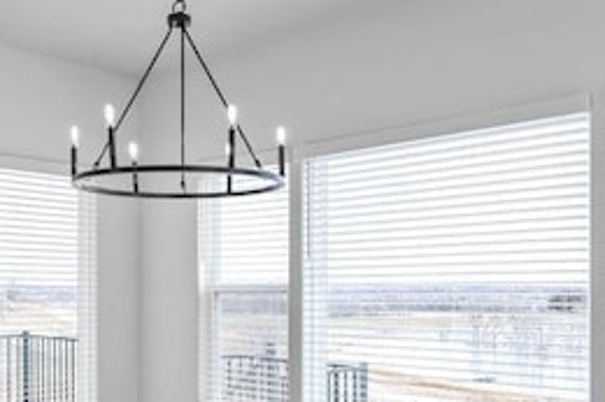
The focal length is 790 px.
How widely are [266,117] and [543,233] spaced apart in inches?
74.4

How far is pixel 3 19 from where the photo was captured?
4503mm

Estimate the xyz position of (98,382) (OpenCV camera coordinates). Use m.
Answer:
(-1.40, 1.24, 5.22)

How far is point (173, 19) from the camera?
2.85m

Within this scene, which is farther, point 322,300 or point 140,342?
point 140,342

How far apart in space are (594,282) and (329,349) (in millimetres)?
1566

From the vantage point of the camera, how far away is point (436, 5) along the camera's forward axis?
421 cm

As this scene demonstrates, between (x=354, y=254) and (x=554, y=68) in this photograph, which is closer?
(x=554, y=68)

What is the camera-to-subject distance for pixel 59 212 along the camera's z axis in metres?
5.15

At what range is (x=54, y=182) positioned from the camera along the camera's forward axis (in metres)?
5.17

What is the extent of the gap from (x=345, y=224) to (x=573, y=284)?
134cm

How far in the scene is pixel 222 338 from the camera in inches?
202

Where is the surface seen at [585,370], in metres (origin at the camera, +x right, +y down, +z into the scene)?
(1.25, 0.77, 3.58)

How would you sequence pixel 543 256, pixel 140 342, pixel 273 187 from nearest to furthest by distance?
pixel 273 187 < pixel 543 256 < pixel 140 342

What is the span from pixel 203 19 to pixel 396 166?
137 centimetres

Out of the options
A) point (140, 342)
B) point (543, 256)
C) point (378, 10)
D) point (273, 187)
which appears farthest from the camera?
point (140, 342)

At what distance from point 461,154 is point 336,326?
1200 millimetres

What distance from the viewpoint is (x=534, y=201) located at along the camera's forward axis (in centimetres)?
380

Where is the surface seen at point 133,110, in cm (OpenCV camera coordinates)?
(-123, -64, 578)

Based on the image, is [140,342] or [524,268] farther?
[140,342]

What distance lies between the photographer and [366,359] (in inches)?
172

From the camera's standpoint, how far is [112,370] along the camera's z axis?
17.5ft

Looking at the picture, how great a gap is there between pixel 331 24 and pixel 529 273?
5.97 ft
